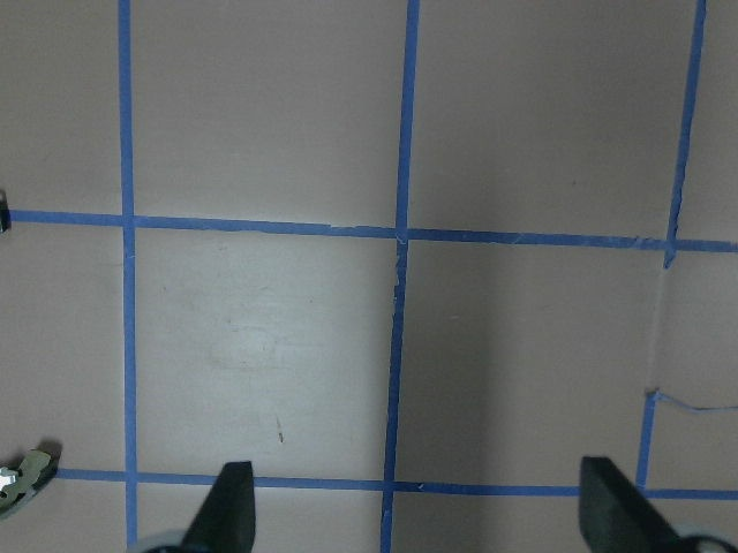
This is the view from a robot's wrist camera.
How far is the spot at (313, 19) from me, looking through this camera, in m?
~0.45 m.
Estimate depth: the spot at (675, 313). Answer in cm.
~49 cm.
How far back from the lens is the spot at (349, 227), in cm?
~47 cm.
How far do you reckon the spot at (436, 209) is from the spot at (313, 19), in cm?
~19 cm.
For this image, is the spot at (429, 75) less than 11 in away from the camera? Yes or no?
No.
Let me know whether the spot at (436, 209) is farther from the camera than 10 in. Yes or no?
Yes.
